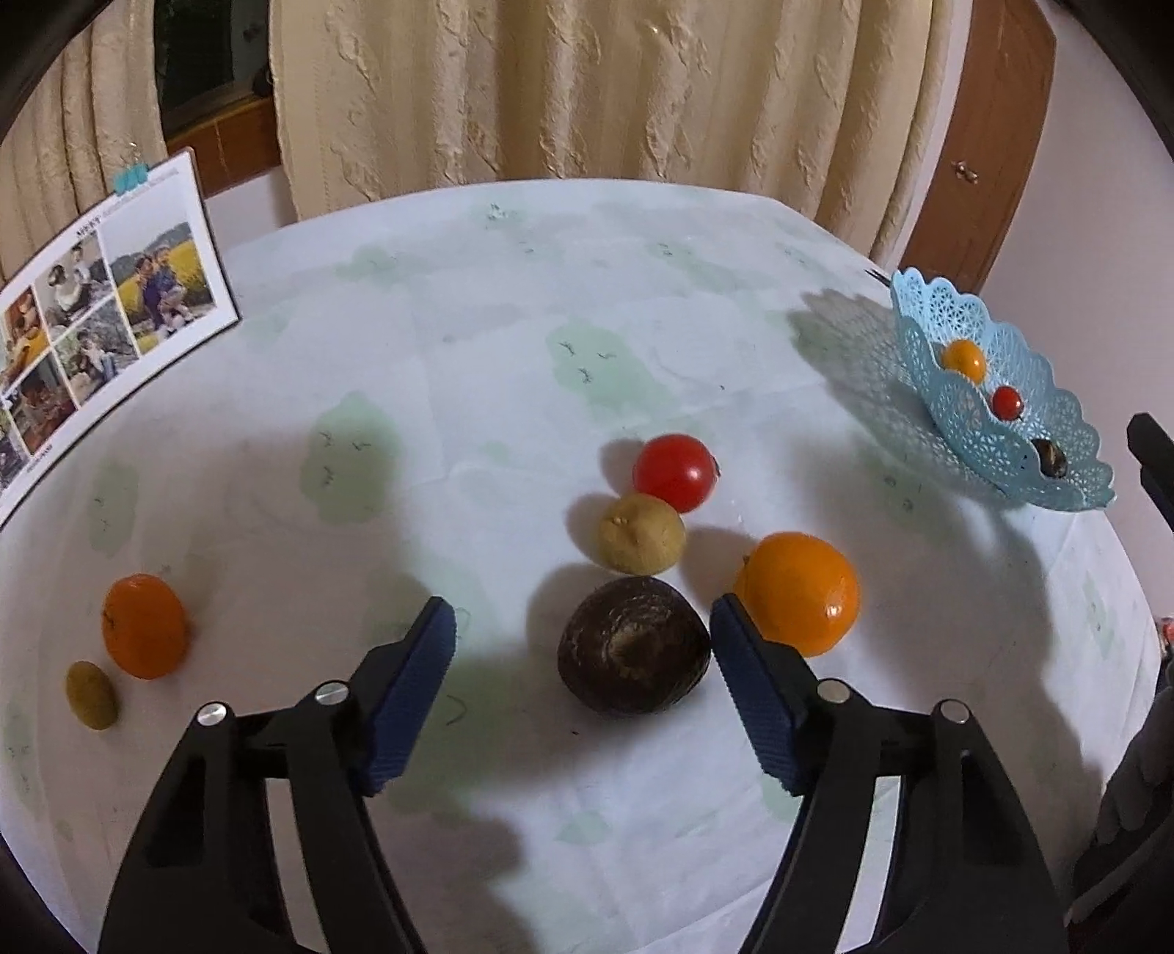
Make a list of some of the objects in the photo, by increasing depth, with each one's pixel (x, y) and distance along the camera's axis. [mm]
1. dark brown round fruit: [635, 645], 111 mm
2. orange fruit: [800, 591], 115 mm
3. red cherry tomato: [678, 470], 148 mm

